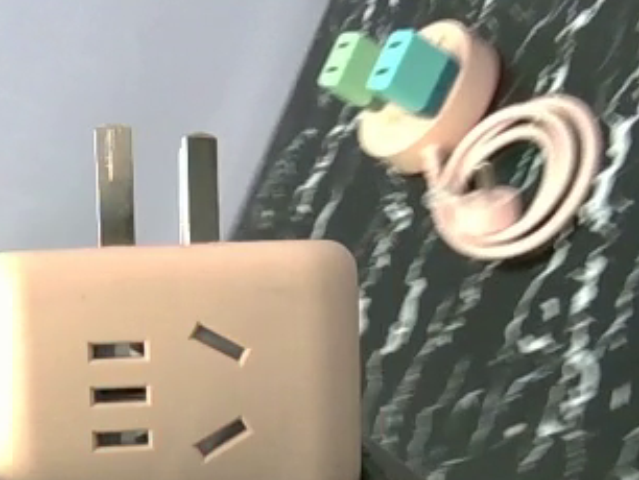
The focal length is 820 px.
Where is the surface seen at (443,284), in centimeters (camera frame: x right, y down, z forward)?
(7.6, 2.9, 53.2)

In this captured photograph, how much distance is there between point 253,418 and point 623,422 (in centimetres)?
32.4

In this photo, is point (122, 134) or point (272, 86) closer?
point (122, 134)

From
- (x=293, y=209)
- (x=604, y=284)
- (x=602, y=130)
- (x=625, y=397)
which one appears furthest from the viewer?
(x=293, y=209)

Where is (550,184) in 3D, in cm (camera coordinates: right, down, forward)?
(12.6, -2.9, 48.7)

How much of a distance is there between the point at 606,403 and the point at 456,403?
0.309ft

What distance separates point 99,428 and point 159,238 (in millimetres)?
720

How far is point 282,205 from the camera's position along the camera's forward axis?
73.7 cm

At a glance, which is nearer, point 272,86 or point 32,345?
point 32,345

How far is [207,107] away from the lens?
0.83 metres

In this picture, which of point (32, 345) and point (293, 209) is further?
point (293, 209)

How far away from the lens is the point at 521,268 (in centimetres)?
48.8

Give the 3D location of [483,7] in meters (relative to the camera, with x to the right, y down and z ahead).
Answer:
(0.112, -0.162, 0.627)

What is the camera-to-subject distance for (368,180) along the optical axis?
64.9cm

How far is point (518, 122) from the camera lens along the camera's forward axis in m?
0.54

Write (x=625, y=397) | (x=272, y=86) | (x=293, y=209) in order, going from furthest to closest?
1. (x=272, y=86)
2. (x=293, y=209)
3. (x=625, y=397)

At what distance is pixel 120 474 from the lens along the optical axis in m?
0.11

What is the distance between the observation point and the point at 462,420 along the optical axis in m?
0.47

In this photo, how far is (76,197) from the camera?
0.77 meters

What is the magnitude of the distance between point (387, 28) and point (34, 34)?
312mm

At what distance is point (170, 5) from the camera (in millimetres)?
806

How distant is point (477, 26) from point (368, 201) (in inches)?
5.56

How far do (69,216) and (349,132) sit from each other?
27.7 centimetres
